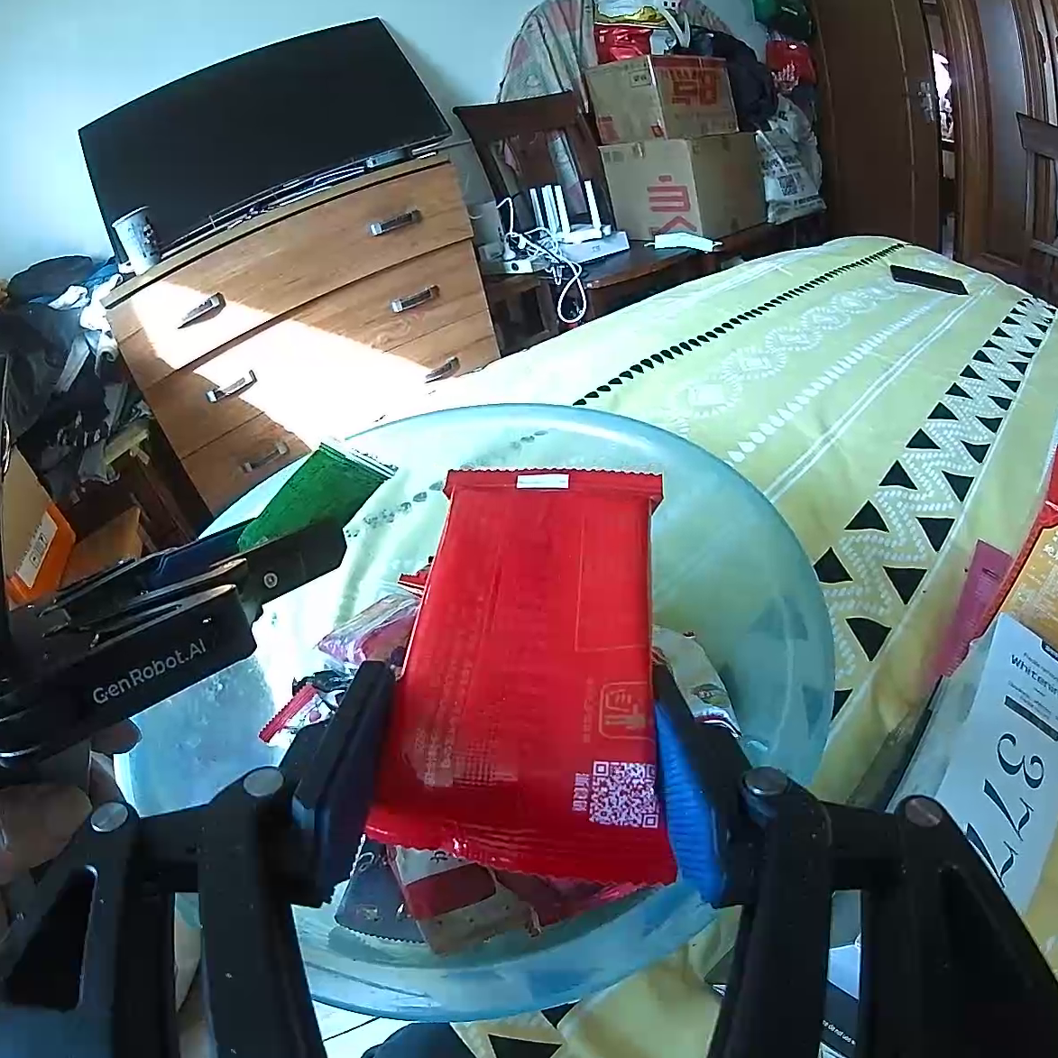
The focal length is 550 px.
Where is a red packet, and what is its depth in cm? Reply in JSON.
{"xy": [519, 754], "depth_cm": 10.2}
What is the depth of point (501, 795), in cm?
9.7
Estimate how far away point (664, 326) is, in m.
0.67
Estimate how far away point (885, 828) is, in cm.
6.4
